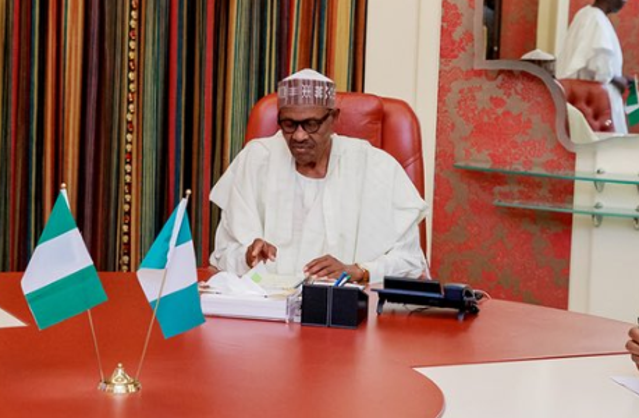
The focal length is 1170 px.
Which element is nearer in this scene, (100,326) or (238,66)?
(100,326)

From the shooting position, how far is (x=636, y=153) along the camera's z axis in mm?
4106

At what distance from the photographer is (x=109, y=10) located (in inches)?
181

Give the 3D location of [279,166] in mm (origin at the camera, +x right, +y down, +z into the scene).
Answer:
(-122, -129, 3553)

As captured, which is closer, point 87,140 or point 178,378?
point 178,378

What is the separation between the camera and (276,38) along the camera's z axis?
4.48 meters

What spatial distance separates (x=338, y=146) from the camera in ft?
11.6

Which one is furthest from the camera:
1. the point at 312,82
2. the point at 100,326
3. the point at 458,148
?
the point at 458,148

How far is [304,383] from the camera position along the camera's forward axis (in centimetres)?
195

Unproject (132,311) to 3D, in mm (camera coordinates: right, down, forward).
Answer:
(-415, 228, 2604)

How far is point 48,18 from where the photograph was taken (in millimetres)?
4615

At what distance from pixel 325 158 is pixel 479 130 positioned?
1003mm

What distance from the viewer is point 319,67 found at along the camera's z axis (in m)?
4.47

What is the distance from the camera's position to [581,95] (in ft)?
13.5

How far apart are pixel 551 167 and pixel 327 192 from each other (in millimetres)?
1104

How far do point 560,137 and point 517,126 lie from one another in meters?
0.18

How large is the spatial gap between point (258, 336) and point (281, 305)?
177mm

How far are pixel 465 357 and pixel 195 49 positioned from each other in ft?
8.60

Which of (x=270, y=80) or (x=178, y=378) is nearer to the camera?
(x=178, y=378)

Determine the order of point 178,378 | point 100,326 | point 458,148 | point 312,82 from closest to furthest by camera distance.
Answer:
point 178,378 < point 100,326 < point 312,82 < point 458,148

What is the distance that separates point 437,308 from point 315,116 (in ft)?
2.85

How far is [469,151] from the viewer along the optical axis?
4377mm

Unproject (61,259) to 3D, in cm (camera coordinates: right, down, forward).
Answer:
(-40, 8, 182)
